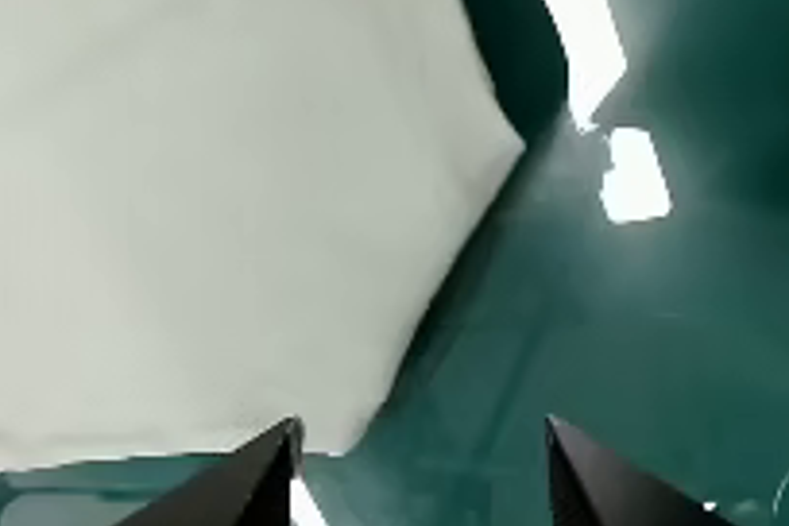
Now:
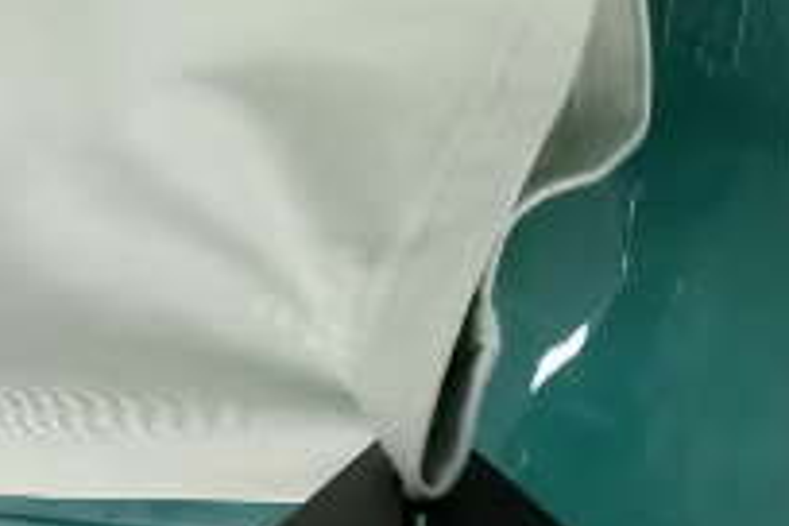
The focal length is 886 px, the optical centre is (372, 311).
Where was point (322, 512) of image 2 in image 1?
on the gripper
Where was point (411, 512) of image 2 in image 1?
on the gripper
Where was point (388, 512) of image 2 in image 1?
on the gripper
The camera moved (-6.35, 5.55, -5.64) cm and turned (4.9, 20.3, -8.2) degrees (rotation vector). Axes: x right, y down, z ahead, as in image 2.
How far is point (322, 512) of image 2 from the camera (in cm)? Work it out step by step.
In image 1: it moves with the camera, so can't triangulate
Depth: about 12.3 cm
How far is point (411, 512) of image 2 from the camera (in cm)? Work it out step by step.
In image 1: it moves with the camera, so can't triangulate
Depth: about 12.7 cm
